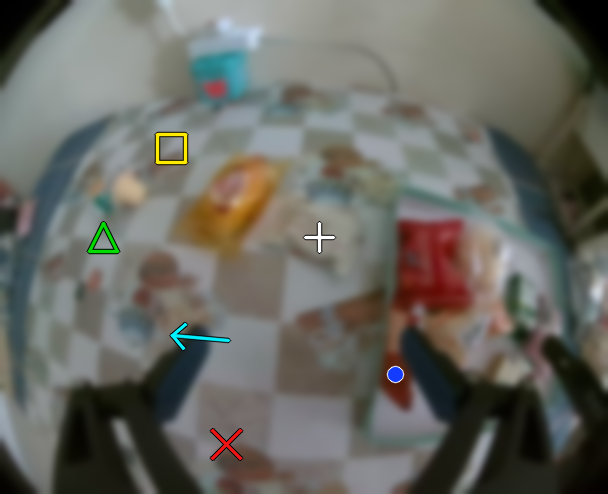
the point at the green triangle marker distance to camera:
214 millimetres.
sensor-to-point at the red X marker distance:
146 millimetres.
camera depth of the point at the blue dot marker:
134 millimetres.
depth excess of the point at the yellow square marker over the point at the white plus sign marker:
69 millimetres.
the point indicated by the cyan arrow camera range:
180 millimetres.
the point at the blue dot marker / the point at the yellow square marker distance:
367 millimetres.
